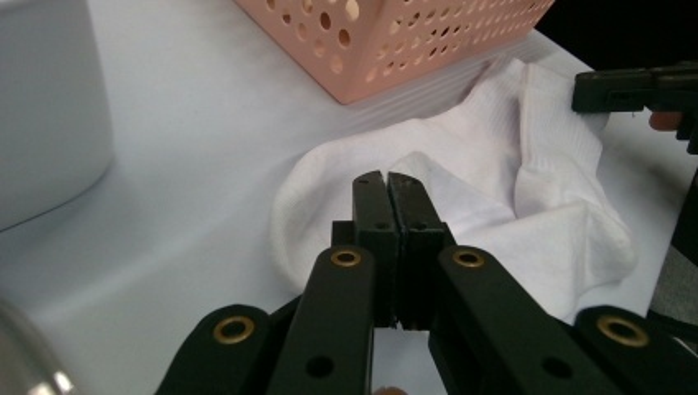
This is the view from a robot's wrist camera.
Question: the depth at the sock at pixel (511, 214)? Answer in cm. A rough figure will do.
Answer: 19 centimetres

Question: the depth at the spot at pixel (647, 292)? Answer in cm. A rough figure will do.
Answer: 20 centimetres

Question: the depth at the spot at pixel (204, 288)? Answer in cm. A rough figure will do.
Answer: 13 centimetres

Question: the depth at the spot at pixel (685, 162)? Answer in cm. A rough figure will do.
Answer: 31 centimetres

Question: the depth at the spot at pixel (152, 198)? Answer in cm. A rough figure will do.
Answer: 14 centimetres

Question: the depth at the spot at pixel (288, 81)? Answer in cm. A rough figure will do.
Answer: 21 centimetres

